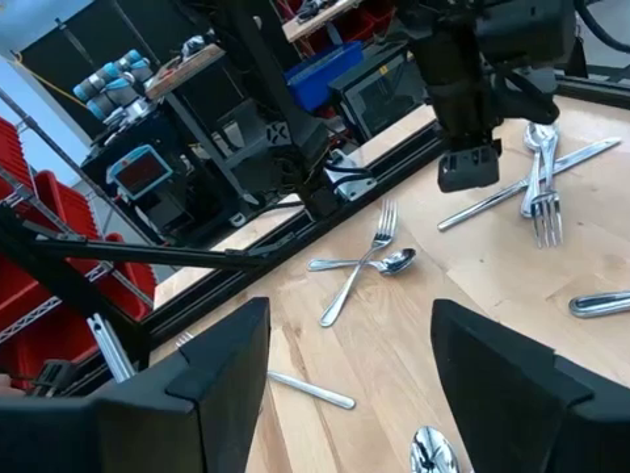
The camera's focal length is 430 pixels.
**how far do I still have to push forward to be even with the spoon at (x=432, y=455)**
14.4 cm.

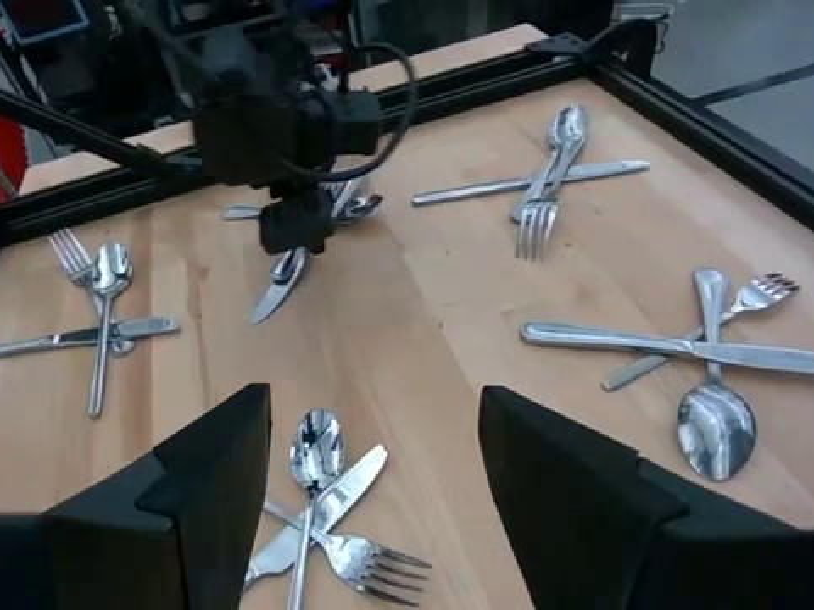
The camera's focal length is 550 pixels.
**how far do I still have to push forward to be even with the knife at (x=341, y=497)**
18.2 cm.

